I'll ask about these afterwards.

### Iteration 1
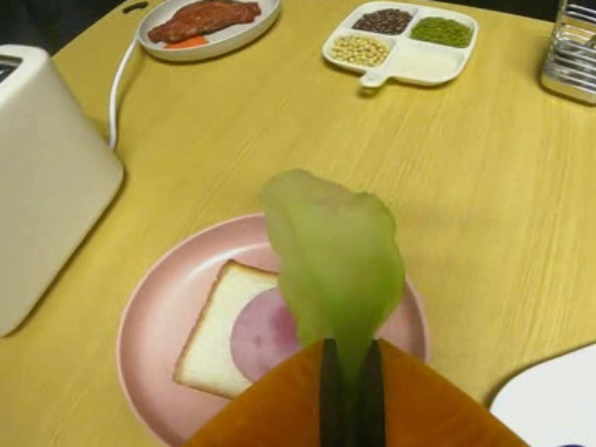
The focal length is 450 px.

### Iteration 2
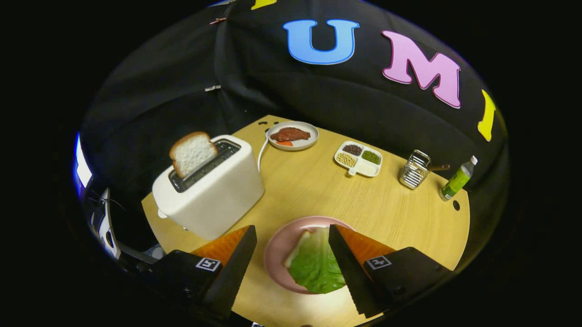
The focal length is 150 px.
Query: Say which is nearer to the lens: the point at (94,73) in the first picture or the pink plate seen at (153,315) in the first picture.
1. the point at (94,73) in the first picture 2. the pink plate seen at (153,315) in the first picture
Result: 2
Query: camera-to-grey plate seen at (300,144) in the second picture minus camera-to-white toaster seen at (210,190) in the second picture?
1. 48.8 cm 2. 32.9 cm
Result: 2
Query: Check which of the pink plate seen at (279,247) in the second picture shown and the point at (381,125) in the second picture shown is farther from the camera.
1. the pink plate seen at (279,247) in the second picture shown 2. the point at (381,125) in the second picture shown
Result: 2
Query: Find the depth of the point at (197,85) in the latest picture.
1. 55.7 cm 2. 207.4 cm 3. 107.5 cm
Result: 1
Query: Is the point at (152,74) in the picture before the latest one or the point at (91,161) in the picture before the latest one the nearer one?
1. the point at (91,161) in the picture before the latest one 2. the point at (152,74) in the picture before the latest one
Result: 1
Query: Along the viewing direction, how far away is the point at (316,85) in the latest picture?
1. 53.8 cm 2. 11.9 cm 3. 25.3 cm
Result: 1
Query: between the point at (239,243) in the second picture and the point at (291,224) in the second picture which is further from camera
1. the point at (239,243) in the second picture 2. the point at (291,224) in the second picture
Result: 2
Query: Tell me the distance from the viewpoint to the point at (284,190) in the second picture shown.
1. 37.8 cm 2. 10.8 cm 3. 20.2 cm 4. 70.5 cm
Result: 1
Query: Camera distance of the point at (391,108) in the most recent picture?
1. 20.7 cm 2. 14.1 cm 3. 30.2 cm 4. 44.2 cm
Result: 4
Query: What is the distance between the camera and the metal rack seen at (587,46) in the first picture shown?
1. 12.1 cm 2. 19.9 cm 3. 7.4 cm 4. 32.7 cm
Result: 4
